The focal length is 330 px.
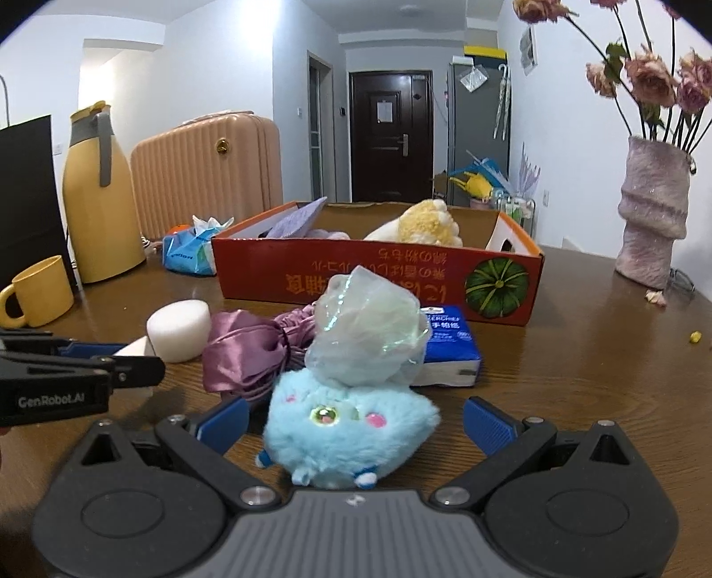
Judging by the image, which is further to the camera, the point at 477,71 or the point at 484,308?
the point at 477,71

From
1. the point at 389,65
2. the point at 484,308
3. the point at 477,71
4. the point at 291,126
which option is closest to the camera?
the point at 484,308

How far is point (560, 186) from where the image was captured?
1303 millimetres

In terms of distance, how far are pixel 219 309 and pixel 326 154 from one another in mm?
3928

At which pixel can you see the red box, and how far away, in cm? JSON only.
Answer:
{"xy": [415, 268], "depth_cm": 28.5}

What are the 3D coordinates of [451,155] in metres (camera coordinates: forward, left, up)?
(2.640, -0.858, 1.493)

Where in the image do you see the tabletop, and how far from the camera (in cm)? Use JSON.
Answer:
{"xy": [579, 378], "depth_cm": 21.9}

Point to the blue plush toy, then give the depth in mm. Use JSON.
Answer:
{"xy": [347, 438], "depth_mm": 140}

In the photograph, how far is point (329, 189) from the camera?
3.88 meters

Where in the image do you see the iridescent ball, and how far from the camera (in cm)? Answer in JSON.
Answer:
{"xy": [367, 331], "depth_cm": 15.1}

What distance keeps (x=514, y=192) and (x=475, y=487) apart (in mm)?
2438

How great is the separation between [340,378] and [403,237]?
0.19 meters

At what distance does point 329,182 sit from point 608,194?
137.42 inches

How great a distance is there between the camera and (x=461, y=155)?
2.59m

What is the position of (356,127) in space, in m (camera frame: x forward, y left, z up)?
(4.236, 0.000, 2.812)

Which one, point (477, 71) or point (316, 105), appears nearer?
point (477, 71)

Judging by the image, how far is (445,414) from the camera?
0.20m

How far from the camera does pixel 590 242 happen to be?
1.01m

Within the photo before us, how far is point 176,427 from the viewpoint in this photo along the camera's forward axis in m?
0.08

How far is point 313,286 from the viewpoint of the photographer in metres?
0.32

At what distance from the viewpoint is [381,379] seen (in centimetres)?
16.6
